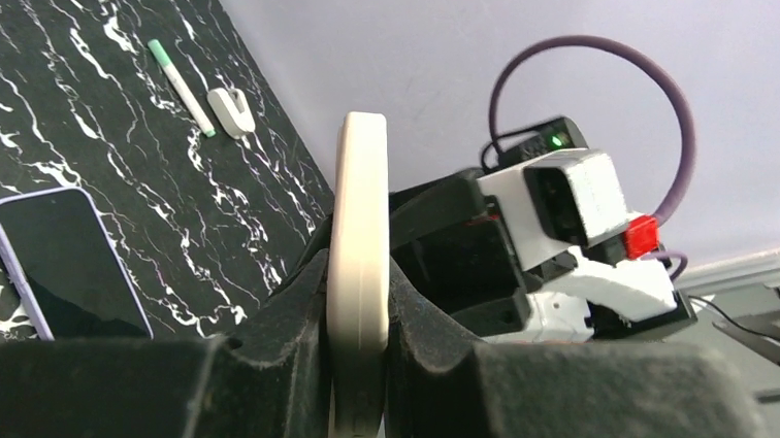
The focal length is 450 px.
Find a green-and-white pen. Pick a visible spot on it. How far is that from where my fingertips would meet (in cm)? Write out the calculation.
Where the fingertips would meet: at (355, 260), depth ~ 14.9 cm
Green-and-white pen: at (162, 58), depth ~ 50.6 cm
Forward = object depth - fingertip depth = 50.6 - 14.9 = 35.7 cm
Right of the fingertips ~ -22.6 cm
Down from the fingertips ~ -18.8 cm
Total distance = sqrt(forward**2 + right**2 + down**2) = sqrt(35.7**2 + (-22.6)**2 + (-18.8)**2) = 46.2 cm
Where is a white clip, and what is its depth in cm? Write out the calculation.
Location: (229, 104)
Edge pixels: (221, 87), (244, 134)
Size in the image = sqrt((244 - 221)**2 + (134 - 87)**2) = 52 px
Physical size ~ 6.5 cm
Distance from the camera = focal length * physical size / size in the image = 450 * 6.5 / 52 = 56.2 cm
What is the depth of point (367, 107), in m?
0.737
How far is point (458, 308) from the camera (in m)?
0.241
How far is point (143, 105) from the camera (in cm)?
46.9
